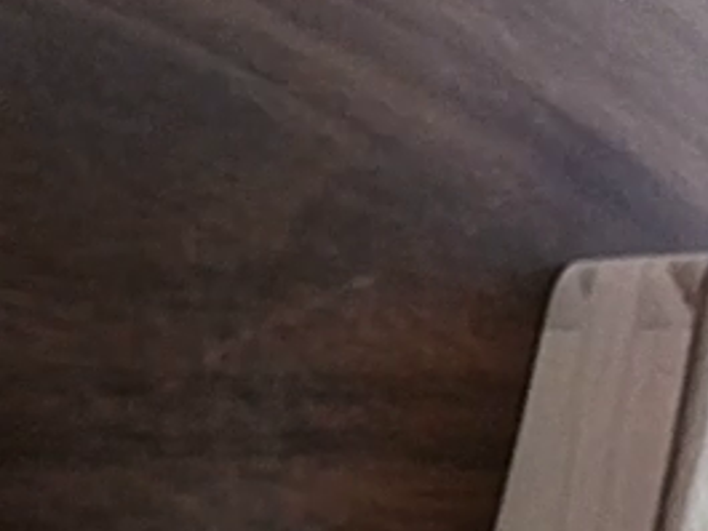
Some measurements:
Prompt: The spot at pixel 169,233 is how far from the camera? Tell me briefly.
Response: The spot at pixel 169,233 sits about 7.8 centimetres away.

Prompt: What is the distance between the camera and the spot at pixel 610,465? Tell me briefly.
Response: Approximately 9.4 centimetres.

Prompt: Please determine whether the spot at pixel 527,244 is closer to the camera than the spot at pixel 166,444. (yes/no)
Response: No.

Prompt: I'd like the distance from the camera to the spot at pixel 428,417. Tell me briefly.
Response: 9.7 centimetres from the camera.

